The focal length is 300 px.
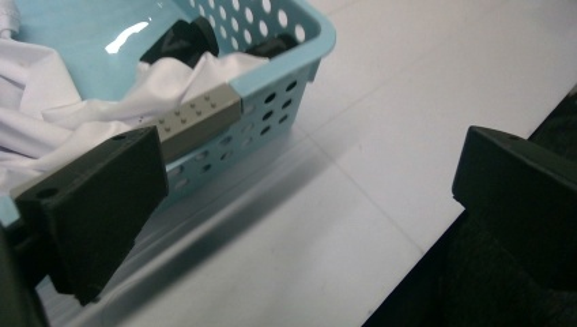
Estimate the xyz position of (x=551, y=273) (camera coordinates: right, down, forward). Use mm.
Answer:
(54, 22, 60)

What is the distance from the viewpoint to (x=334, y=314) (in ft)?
0.520

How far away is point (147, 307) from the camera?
5.91 inches

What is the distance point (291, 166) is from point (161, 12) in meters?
0.183

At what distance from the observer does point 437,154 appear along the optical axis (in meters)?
0.218

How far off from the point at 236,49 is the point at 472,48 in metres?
0.229

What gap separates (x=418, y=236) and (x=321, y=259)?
0.065m

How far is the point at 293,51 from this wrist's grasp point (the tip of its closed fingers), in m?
0.052

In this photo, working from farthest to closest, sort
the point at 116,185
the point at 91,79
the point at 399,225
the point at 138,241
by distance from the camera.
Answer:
1. the point at 91,79
2. the point at 399,225
3. the point at 138,241
4. the point at 116,185

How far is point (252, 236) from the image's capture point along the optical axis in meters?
0.174

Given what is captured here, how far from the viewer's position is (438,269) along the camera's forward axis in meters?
0.250

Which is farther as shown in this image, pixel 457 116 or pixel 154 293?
pixel 457 116

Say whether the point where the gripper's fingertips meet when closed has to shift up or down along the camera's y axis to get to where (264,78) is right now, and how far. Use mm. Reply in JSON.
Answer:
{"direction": "up", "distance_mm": 31}

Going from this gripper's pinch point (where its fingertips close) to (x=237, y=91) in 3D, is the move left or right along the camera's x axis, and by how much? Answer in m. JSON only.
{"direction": "left", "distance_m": 0.025}

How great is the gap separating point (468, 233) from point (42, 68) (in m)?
0.333

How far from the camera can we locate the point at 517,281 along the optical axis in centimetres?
19.7

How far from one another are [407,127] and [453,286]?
0.132m

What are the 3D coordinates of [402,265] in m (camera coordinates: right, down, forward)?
(0.068, 0.060, 0.176)

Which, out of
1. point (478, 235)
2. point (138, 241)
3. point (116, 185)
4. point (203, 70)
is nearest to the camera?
point (116, 185)

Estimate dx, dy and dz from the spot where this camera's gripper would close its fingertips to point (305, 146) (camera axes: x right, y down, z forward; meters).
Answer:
(0.007, -0.008, 0.101)

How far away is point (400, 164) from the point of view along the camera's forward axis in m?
0.210

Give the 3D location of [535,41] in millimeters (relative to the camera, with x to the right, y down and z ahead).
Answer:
(255, -126, 303)

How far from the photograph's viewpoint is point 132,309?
0.149m

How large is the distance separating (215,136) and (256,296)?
87 millimetres

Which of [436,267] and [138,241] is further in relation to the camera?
[436,267]

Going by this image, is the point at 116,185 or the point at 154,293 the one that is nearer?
the point at 116,185

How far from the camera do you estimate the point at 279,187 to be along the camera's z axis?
7.53 inches
